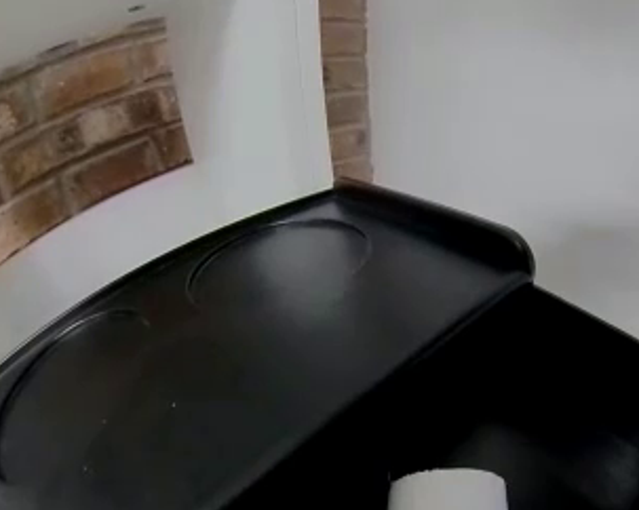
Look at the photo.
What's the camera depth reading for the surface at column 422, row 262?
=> 13.4cm
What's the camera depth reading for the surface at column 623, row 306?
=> 31.1cm
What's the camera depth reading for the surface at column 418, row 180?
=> 58.7cm
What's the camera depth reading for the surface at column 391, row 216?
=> 17.8cm
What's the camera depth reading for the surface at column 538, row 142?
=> 37.5cm
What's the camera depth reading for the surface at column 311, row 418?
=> 7.8cm
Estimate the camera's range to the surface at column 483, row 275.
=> 11.9cm
